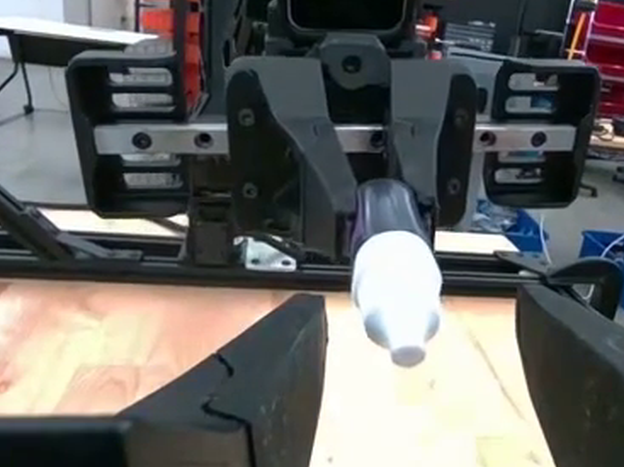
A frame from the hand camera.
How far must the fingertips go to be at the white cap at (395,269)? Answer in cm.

1.2

